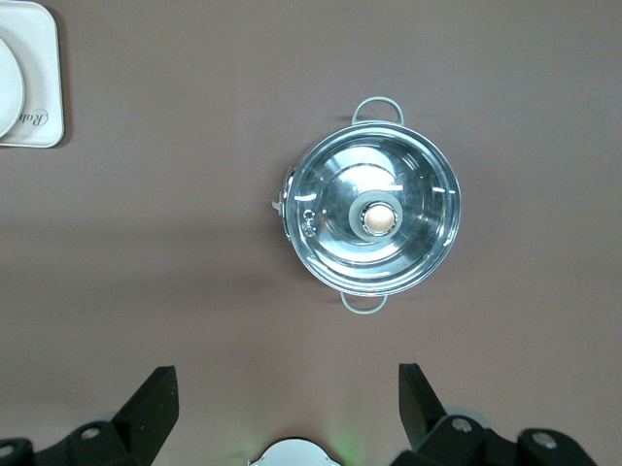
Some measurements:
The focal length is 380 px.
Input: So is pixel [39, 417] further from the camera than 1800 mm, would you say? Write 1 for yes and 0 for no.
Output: 0
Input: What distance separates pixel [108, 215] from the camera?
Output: The depth is 649 mm.
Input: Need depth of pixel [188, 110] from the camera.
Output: 618 mm from the camera.
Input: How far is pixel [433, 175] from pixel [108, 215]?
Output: It's about 545 mm.
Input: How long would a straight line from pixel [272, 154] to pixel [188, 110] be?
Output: Somewhere around 156 mm.
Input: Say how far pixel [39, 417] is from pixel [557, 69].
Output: Close to 1125 mm.
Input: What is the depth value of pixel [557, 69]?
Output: About 606 mm from the camera.
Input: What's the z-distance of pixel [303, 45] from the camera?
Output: The camera is 599 mm from pixel [303, 45].
